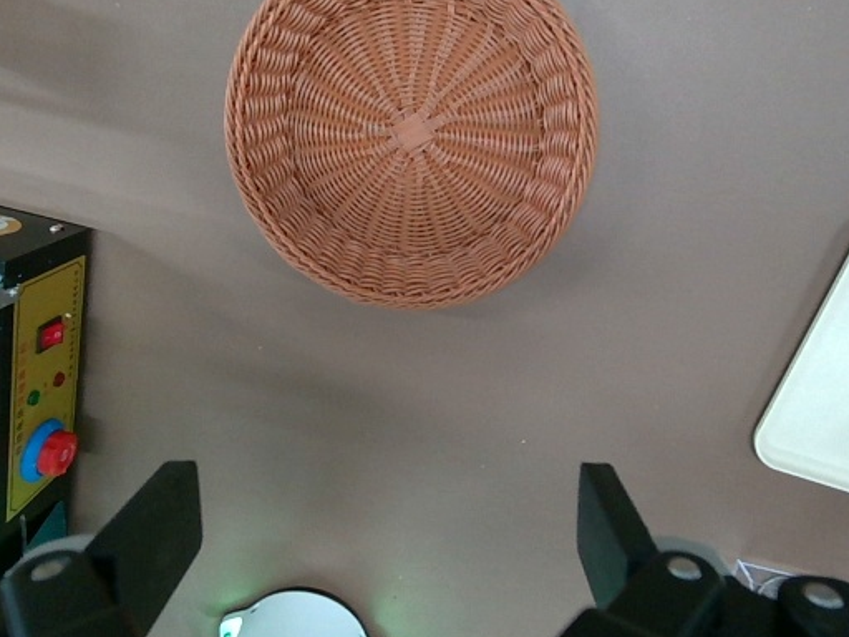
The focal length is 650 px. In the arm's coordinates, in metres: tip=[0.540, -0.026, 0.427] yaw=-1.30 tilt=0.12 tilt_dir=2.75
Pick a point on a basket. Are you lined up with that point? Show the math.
Basket: pixel (410, 116)
Going straight down, the gripper lands at: (458, 205)
Gap right in the picture ≈ -0.040 m
Gap up in the picture ≈ 0.076 m
Picture right, in the arm's axes = (cos(yaw), sin(yaw)) = (cos(-1.30), sin(-1.30)) = (0.267, -0.964)
Picture up, in the arm's axes = (-sin(yaw), cos(yaw)) = (0.964, 0.267)
Move = gap right × picture right + gap up × picture up = -0.040 × (0.267, -0.964) + 0.076 × (0.964, 0.267) = (0.063, 0.059) m
New position = tip + move = (0.540, -0.026) + (0.063, 0.059) = (0.603, 0.033) m
Distance to move = √(0.063² + 0.059²) = 0.086 m
Lined up (within 0.02 m)? 0.086 ≥ 0.02, so no
